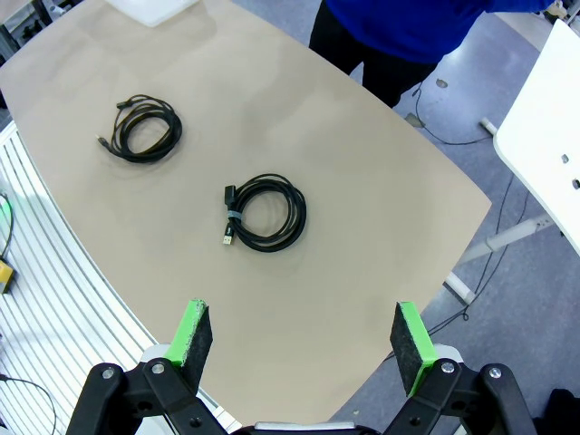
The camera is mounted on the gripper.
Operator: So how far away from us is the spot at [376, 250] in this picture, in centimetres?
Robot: 52.8 centimetres or so.
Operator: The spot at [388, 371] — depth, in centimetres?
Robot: Close to 134.7 centimetres.
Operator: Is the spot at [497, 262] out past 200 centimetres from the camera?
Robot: no
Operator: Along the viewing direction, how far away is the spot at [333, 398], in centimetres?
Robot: 45.3 centimetres.
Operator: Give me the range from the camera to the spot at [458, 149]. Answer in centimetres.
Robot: Roughly 168.3 centimetres from the viewpoint.
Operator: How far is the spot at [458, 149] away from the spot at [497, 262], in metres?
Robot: roughly 0.674 metres
